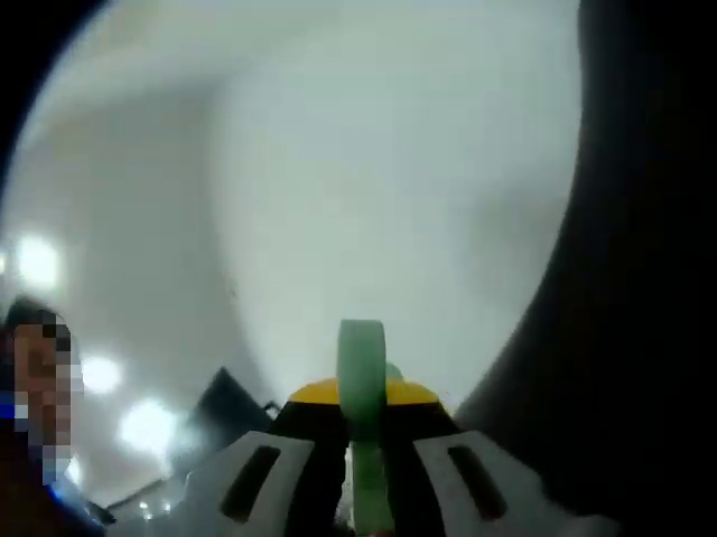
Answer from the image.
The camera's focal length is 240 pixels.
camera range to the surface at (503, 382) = 0.37 m
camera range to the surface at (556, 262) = 0.33 m
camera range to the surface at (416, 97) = 0.42 m
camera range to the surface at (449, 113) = 0.40 m
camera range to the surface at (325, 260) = 0.80 m
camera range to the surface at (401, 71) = 0.40 m
